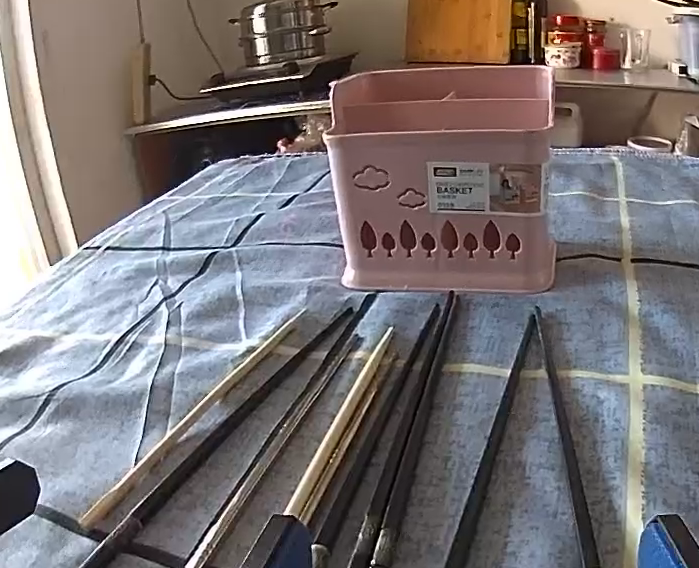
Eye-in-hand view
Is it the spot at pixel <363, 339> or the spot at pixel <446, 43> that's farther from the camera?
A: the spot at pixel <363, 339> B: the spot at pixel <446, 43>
B
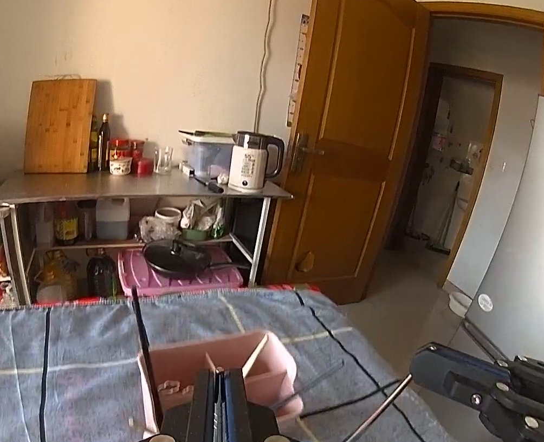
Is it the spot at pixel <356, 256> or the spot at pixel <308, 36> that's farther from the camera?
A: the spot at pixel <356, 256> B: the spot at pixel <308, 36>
A
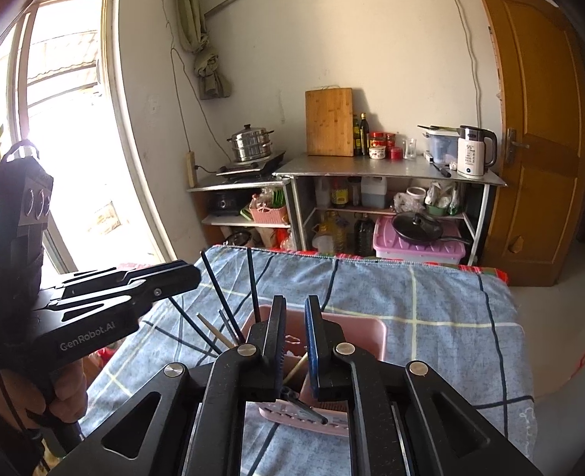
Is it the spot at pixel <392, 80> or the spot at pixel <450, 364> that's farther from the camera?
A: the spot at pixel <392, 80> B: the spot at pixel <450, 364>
A
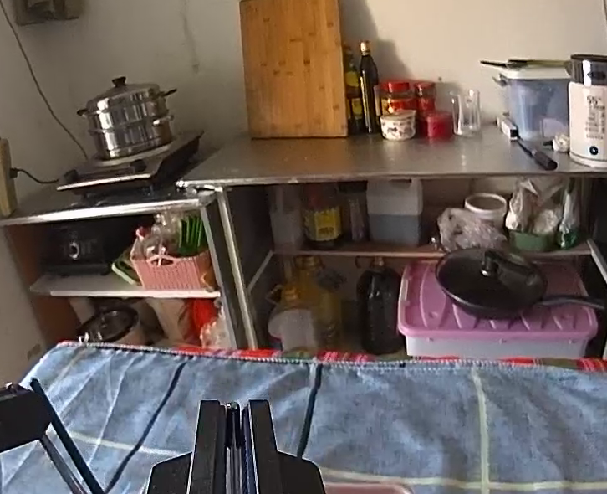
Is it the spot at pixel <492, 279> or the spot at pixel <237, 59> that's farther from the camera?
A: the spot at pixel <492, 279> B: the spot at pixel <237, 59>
B
